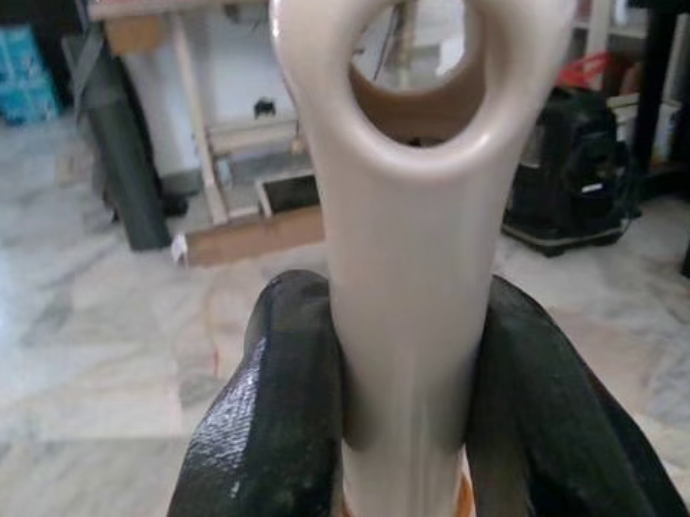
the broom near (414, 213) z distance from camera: 6.2cm
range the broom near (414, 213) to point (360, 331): 1.9cm
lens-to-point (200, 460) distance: 6.0cm
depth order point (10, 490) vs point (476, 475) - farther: point (10, 490)
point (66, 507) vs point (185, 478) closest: point (185, 478)
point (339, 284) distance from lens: 7.2cm
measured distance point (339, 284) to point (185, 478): 2.8cm
